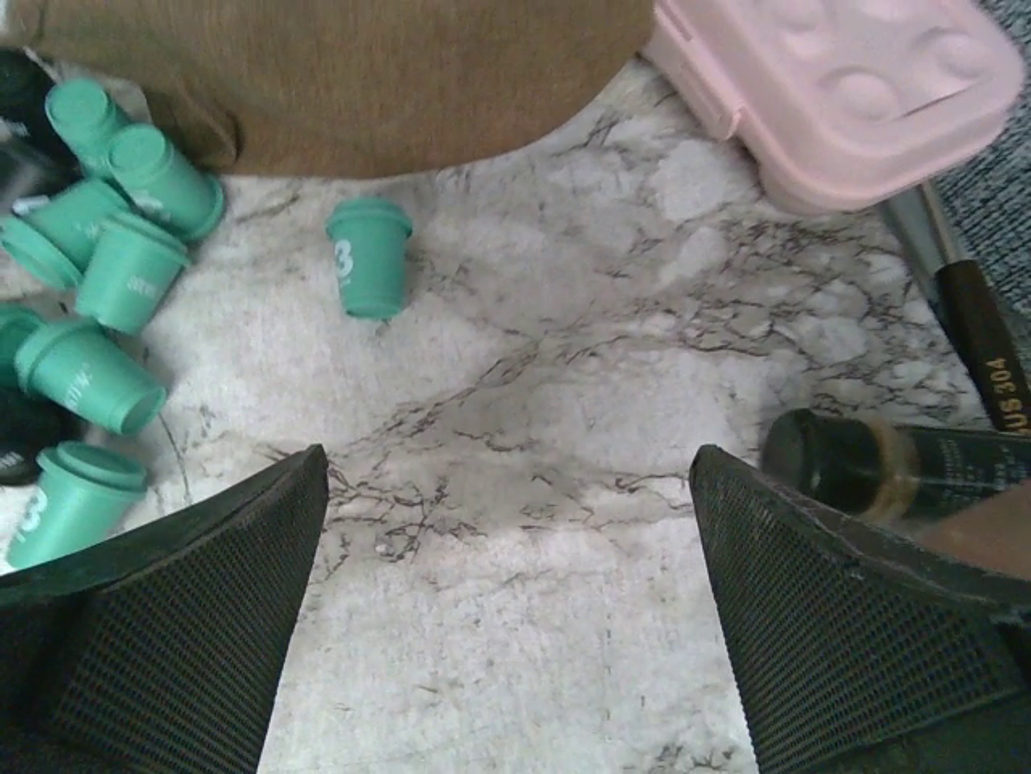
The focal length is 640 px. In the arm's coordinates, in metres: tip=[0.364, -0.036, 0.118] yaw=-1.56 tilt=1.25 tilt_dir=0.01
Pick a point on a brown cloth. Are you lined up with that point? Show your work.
Brown cloth: at (266, 87)
Spot straight below the gripper: (501, 536)
Offset right in the image ≈ -0.087 m
Offset up in the image ≈ 0.152 m
Image right, in the arm's axes = (cos(yaw), sin(yaw)) = (cos(-1.56), sin(-1.56)) = (0.011, -1.000)
Image up, in the arm's axes = (-sin(yaw), cos(yaw)) = (1.000, 0.011)
Move = offset right × image right + offset up × image up = -0.087 × (0.011, -1.000) + 0.152 × (1.000, 0.011) = (0.151, 0.089) m
Target = tip + move = (0.364, -0.036) + (0.151, 0.089) = (0.515, 0.053) m
Distance to move = √(0.151² + 0.089²) = 0.175 m
Lined up (within 0.02 m)? 0.175 ≥ 0.02, so no
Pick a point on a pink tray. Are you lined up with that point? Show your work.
Pink tray: at (857, 97)
Spot straight below the gripper: (501, 536)
Offset right in the image ≈ 0.138 m
Offset up in the image ≈ 0.158 m
Image right, in the arm's axes = (cos(yaw), sin(yaw)) = (cos(-1.56), sin(-1.56)) = (0.011, -1.000)
Image up, in the arm's axes = (-sin(yaw), cos(yaw)) = (1.000, 0.011)
Move = offset right × image right + offset up × image up = 0.138 × (0.011, -1.000) + 0.158 × (1.000, 0.011) = (0.160, -0.136) m
Target = tip + move = (0.364, -0.036) + (0.160, -0.136) = (0.524, -0.172) m
Distance to move = √(0.160² + (-0.136)²) = 0.210 m
Lined up (within 0.02 m)? 0.210 ≥ 0.02, so no
